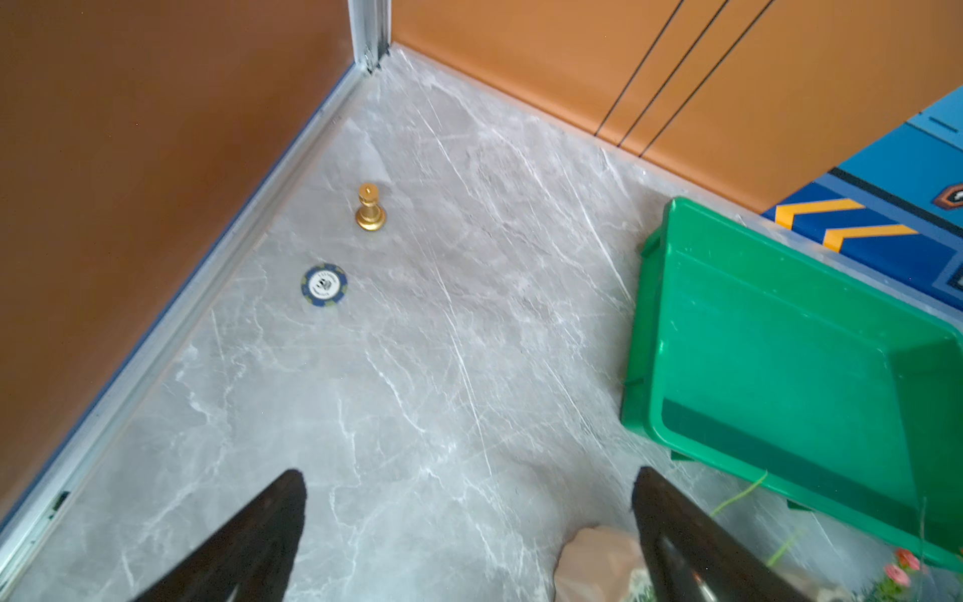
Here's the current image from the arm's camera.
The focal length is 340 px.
- How broad is the blue poker chip at (324, 285)? (in cm)
- 4.1 centimeters
- Could you figure out which of the pot at (600, 563) and the blue poker chip at (324, 285) is farther away?
- the blue poker chip
